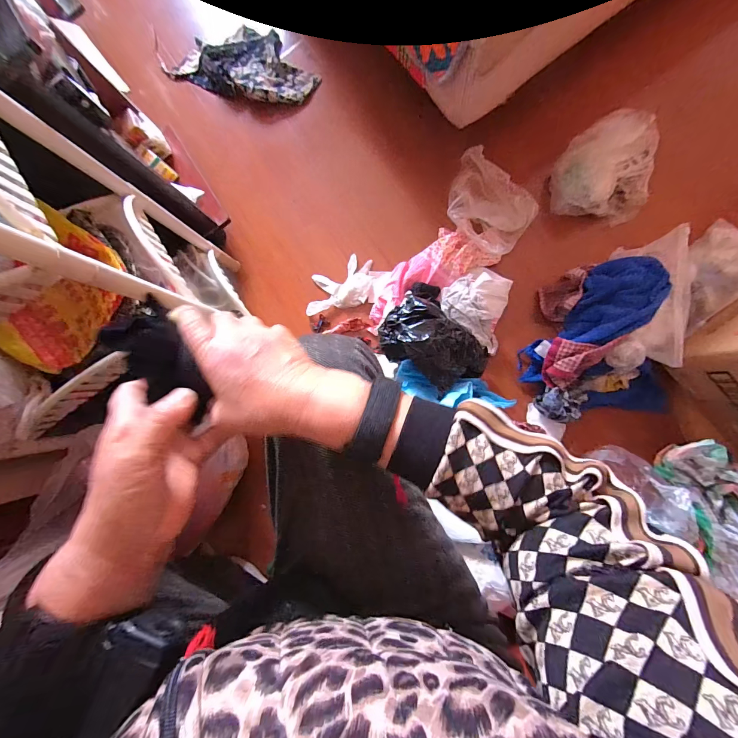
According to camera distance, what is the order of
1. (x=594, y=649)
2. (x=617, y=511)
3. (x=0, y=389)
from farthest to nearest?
(x=0, y=389) > (x=617, y=511) > (x=594, y=649)

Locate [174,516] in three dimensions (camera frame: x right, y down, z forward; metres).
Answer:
(-0.136, 0.103, 0.240)

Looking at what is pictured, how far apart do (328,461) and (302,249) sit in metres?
0.61

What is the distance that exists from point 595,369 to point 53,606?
784 millimetres

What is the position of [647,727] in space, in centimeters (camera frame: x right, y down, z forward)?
(10.6, 13.6, 13.0)

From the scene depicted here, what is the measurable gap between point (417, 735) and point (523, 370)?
2.247 feet

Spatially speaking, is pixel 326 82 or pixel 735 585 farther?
pixel 326 82

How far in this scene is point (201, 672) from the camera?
185 mm

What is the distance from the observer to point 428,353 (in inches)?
22.74

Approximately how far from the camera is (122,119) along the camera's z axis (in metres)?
0.66

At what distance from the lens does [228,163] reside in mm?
807

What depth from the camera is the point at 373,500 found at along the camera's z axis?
1.151 feet

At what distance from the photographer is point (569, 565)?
0.641ft

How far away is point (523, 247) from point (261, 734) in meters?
0.88

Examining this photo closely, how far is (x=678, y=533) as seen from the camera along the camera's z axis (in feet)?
1.96

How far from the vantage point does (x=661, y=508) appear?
632 mm

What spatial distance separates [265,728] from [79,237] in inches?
20.24

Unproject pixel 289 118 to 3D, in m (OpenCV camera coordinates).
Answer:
(-0.190, -0.600, 0.820)

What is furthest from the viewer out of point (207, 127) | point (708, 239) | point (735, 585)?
point (207, 127)

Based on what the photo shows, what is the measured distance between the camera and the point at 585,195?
0.66 meters

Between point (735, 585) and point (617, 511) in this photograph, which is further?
point (735, 585)

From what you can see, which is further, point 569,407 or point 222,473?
point 222,473

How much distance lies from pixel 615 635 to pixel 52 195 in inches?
36.33
